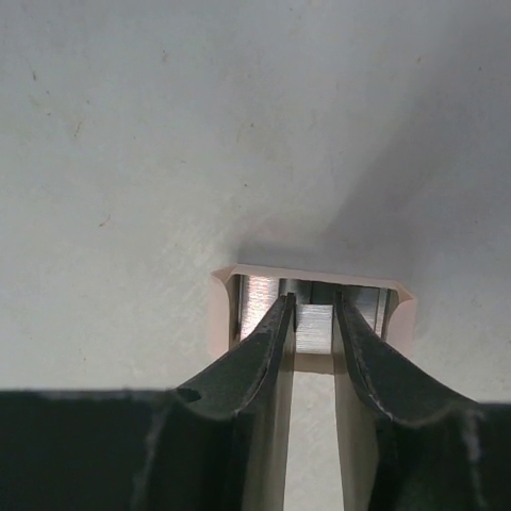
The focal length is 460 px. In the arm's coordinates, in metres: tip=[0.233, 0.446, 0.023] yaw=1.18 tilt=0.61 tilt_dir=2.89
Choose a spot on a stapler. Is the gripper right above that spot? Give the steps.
Stapler: at (319, 276)
Where the gripper would land: (314, 303)
Gap right in the image: about 0.002 m
Gap up in the image: about 0.008 m
Image right, in the arm's axes = (cos(yaw), sin(yaw)) = (cos(1.18), sin(1.18)) = (0.381, 0.925)
Image up, in the arm's axes = (-sin(yaw), cos(yaw)) = (-0.925, 0.381)
Move = gap right * image right + gap up * image up = 0.002 * (0.381, 0.925) + 0.008 * (-0.925, 0.381) = (-0.007, 0.005) m
New position = tip + move = (0.233, 0.446) + (-0.007, 0.005) = (0.226, 0.451) m
Distance to move = sqrt((-0.007)^2 + 0.005^2) = 0.009 m
Lined up (within 0.02 m)? 0.009 < 0.02, so yes
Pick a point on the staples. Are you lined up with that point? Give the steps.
Staples: at (315, 330)
Where the gripper would land: (314, 303)
Gap right in the image: about 0.001 m
Gap up in the image: about -0.010 m
Image right, in the arm's axes = (cos(yaw), sin(yaw)) = (cos(1.18), sin(1.18)) = (0.381, 0.925)
Image up, in the arm's axes = (-sin(yaw), cos(yaw)) = (-0.925, 0.381)
Move = gap right * image right + gap up * image up = 0.001 * (0.381, 0.925) + (-0.010) * (-0.925, 0.381) = (0.010, -0.003) m
New position = tip + move = (0.233, 0.446) + (0.010, -0.003) = (0.243, 0.443) m
Distance to move = sqrt(0.010^2 + (-0.003)^2) = 0.010 m
Lined up (within 0.02 m)? 0.010 < 0.02, so yes
